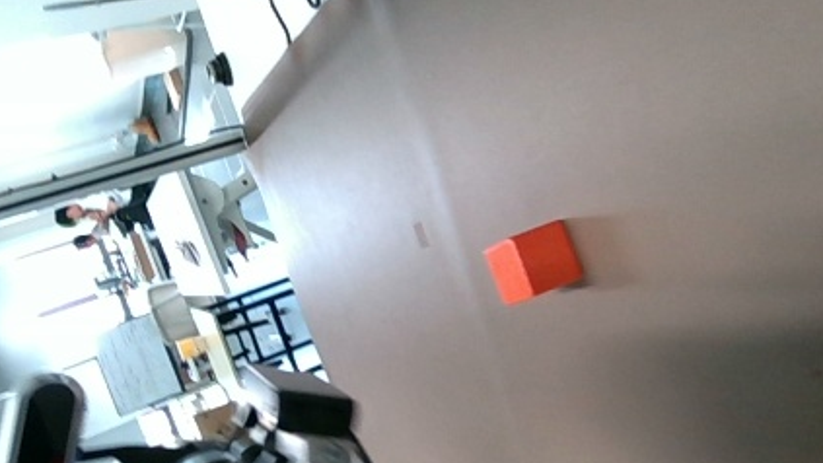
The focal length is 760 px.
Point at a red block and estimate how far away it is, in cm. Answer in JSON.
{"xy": [536, 261], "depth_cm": 57.4}
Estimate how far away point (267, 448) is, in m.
0.268
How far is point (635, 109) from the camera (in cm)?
47.1
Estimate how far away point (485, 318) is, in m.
0.766
